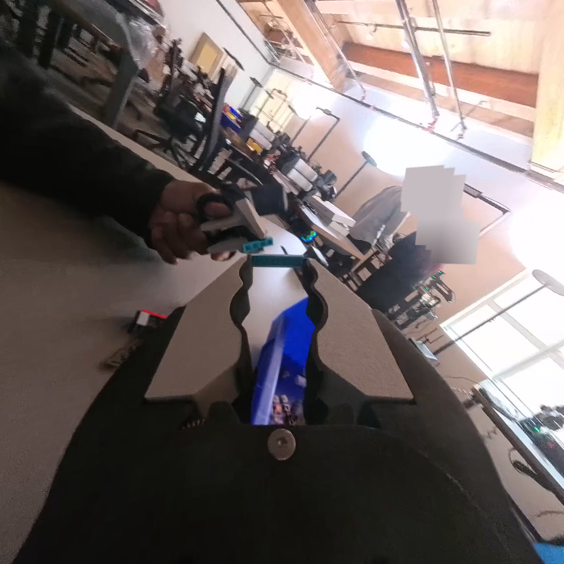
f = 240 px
### depth from camera for the spot at (x=66, y=124)
Use feet.
0.8

### Is the spot at (x=110, y=108) nearer the camera than the spot at (x=543, y=528), or is it the reverse?
spot at (x=110, y=108)

### Say the depth of the spot at (x=52, y=369). Use feet.
0.6

### Where along the depth axis is the spot at (x=517, y=87), counting from the camera? Use feet.
9.2

### How far into the scene is the spot at (x=509, y=386), counting from the camera? Use feet.
9.3

### Tell me how far it is between the spot at (x=543, y=528) and the spot at (x=509, y=386). Use feet.
4.3

